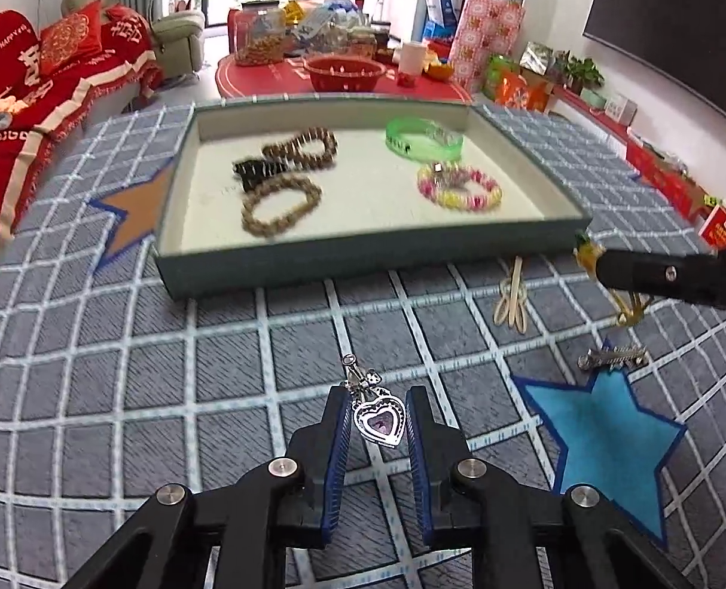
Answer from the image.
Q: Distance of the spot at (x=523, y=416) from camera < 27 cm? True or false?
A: true
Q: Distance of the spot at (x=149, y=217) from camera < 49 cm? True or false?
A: true
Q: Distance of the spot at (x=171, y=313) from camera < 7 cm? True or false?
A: false
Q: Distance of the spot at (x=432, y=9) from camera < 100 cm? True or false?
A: false
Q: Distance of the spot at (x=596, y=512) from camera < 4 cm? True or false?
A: false
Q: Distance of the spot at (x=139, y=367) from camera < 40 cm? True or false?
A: true
